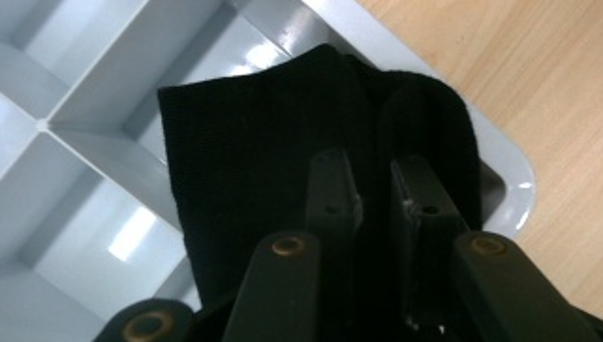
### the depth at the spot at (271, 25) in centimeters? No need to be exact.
15 cm

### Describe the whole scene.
A dark gripper reaches in from the bottom of the view over a black, folded piece of fabric. The fabric lies in a light grey plastic tray divided into compartments. The tray rests on a light surface with a wood-grain look.

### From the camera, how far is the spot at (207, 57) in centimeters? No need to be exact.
18 cm

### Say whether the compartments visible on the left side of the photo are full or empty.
Empty

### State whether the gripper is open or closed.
Slightly open

